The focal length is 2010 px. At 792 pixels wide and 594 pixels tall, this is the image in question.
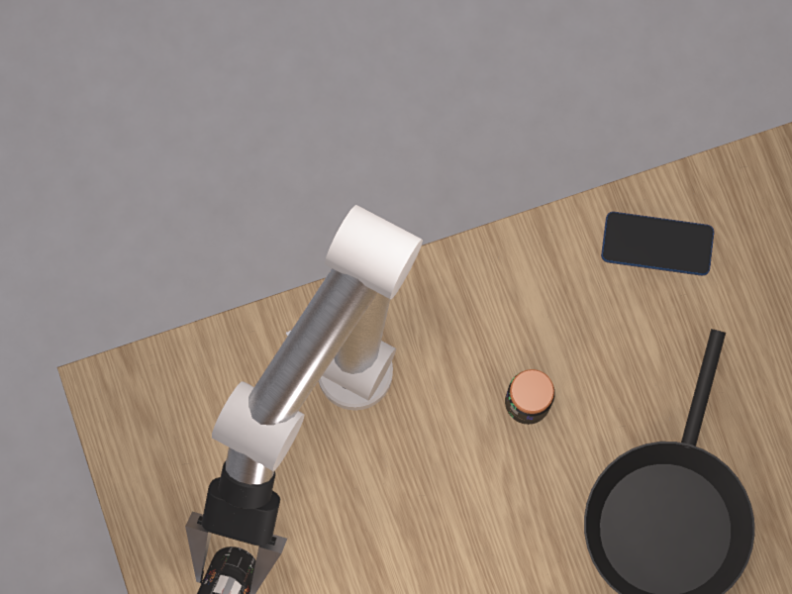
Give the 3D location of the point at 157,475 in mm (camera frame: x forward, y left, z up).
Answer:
(2874, 340, -255)

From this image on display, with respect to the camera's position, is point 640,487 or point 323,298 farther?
point 640,487

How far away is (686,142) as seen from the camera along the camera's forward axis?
3.824 meters

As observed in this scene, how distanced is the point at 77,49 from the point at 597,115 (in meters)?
1.003

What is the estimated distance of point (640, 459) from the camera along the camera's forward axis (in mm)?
2860

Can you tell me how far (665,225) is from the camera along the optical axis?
2.950 metres

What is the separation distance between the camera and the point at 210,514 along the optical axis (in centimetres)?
263.5

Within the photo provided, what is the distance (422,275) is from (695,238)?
0.404 meters

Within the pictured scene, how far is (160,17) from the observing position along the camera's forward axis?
387.5 cm

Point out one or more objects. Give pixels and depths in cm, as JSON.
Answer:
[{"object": "pan", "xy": [671, 511], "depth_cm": 286.2}]

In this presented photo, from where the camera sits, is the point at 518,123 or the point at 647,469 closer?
the point at 647,469

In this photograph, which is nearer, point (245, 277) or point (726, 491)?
point (726, 491)

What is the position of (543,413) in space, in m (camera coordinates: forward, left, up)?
(2.817, -0.206, -0.163)

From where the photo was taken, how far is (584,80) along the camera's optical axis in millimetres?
3850

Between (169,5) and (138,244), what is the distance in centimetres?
47.7

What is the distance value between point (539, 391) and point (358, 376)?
0.255 metres

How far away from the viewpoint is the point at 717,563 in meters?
2.846

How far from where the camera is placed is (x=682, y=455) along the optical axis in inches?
112.56
